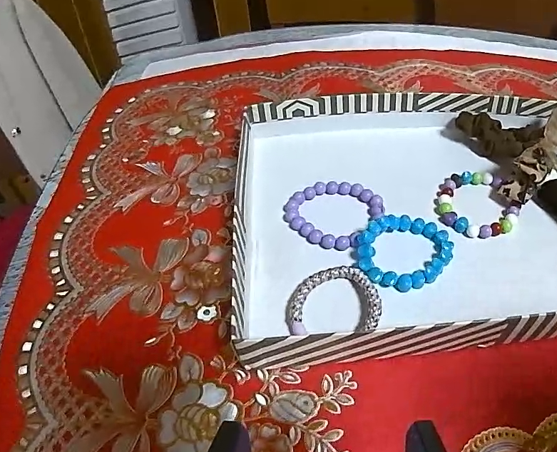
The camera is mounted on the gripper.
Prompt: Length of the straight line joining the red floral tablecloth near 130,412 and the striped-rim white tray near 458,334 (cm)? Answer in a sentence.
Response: The segment joining the red floral tablecloth near 130,412 and the striped-rim white tray near 458,334 has a length of 19.3cm.

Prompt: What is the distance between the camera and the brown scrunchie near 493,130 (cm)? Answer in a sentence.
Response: The picture puts the brown scrunchie near 493,130 at a depth of 34.3cm.

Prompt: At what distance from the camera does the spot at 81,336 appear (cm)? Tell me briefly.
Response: The depth of the spot at 81,336 is 27.5cm.

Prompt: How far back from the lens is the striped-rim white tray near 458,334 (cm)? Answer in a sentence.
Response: The z-distance from the camera to the striped-rim white tray near 458,334 is 21.2cm.

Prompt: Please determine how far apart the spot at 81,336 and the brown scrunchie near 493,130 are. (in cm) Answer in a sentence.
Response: A string stretched from the spot at 81,336 to the brown scrunchie near 493,130 would measure 36.3cm.

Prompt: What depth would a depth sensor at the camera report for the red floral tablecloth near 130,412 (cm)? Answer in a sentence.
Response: The red floral tablecloth near 130,412 has a depth from the camera of 23.2cm.

